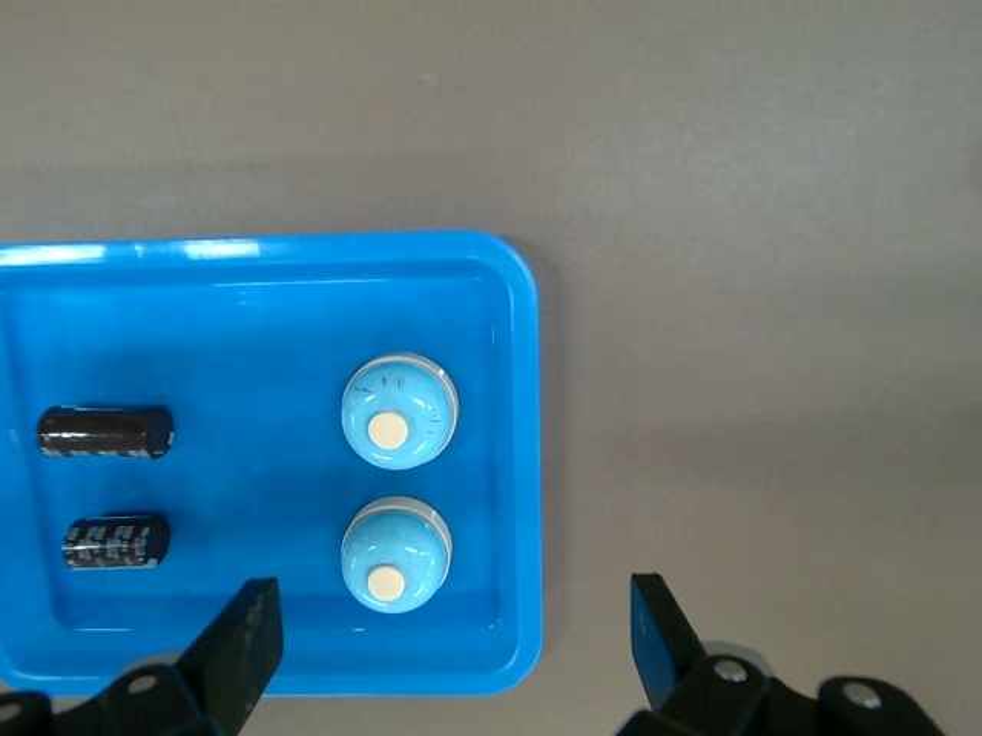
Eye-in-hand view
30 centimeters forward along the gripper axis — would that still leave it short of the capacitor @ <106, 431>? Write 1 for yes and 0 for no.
0
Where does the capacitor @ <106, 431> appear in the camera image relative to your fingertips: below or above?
above
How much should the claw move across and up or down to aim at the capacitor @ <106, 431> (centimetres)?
19.8 centimeters to the left, then 0.8 centimeters up
